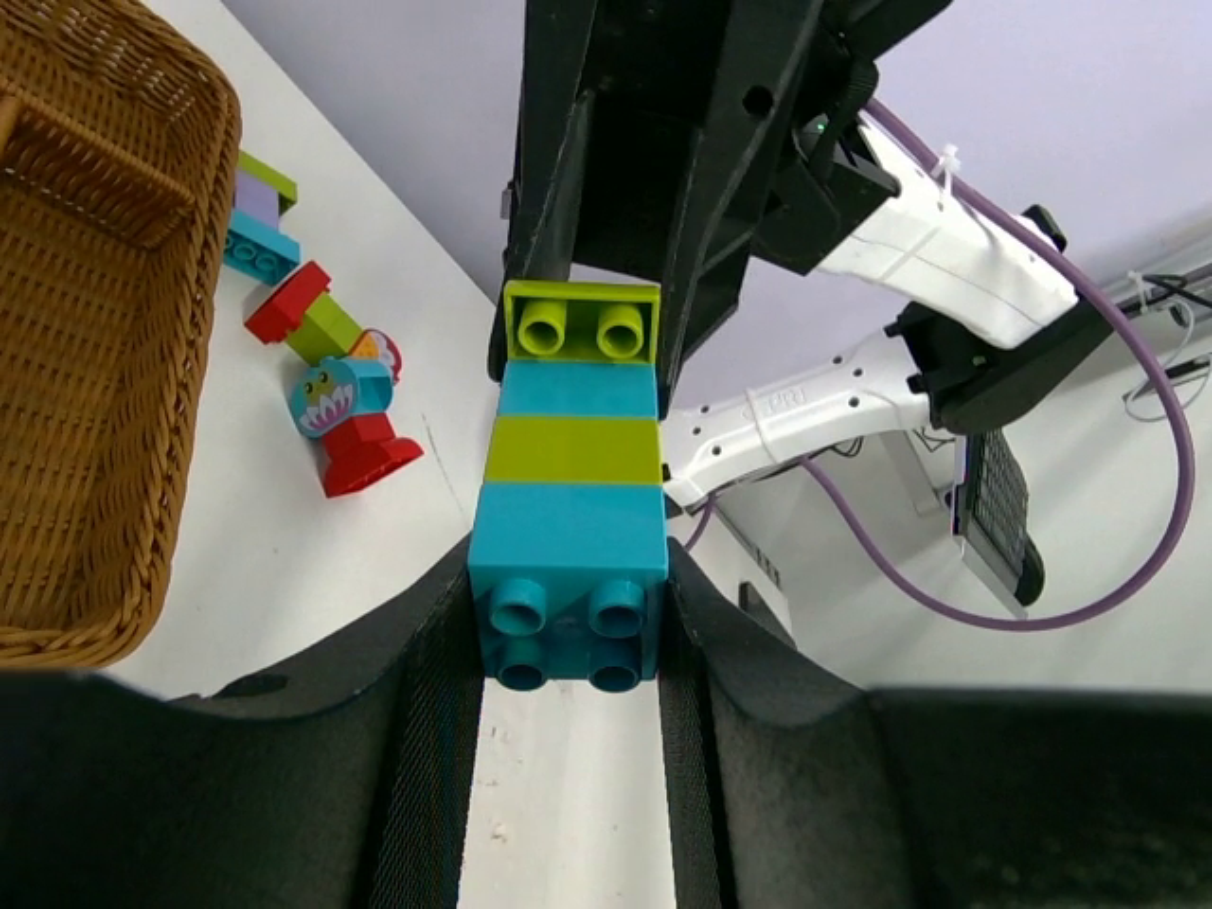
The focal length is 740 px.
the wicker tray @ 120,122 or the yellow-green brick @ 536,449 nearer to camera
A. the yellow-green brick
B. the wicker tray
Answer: A
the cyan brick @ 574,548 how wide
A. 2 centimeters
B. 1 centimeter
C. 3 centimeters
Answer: C
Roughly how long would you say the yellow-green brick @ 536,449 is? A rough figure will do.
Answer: 3 centimeters
